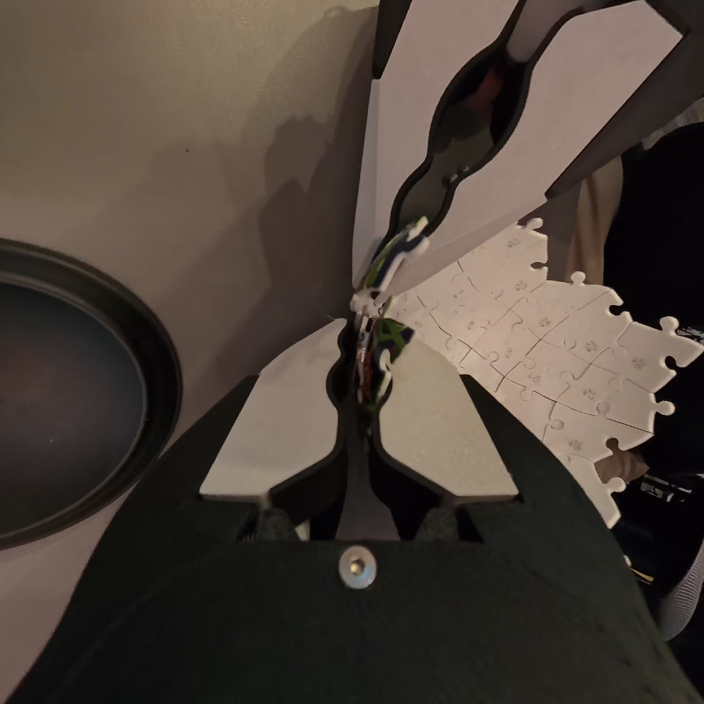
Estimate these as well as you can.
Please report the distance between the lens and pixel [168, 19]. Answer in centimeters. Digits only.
10.2

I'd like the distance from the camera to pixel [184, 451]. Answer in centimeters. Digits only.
7.3

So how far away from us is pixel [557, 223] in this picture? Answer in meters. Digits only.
0.243

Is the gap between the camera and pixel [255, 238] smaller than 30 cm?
Yes.

